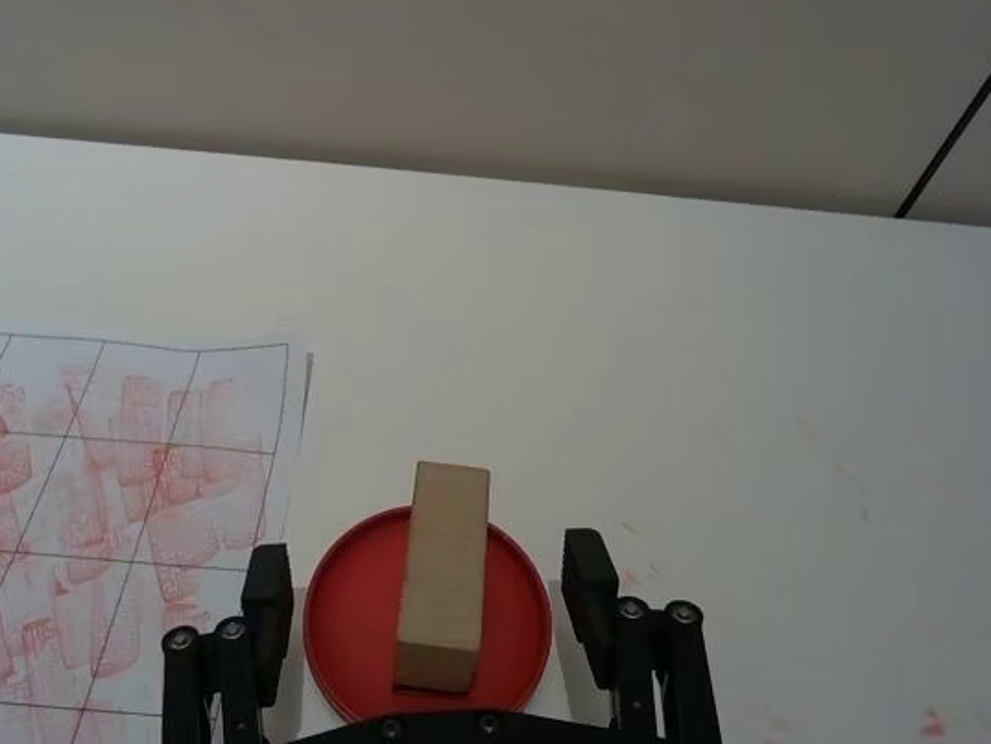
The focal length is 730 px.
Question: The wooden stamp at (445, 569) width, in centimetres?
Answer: 1.8 cm wide.

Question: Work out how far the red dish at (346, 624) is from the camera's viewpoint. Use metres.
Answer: Approximately 0.191 m.

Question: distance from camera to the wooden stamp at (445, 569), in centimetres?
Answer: 17.0 cm, roughly.

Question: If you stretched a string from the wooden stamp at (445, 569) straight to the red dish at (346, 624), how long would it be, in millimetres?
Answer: approx 39 mm

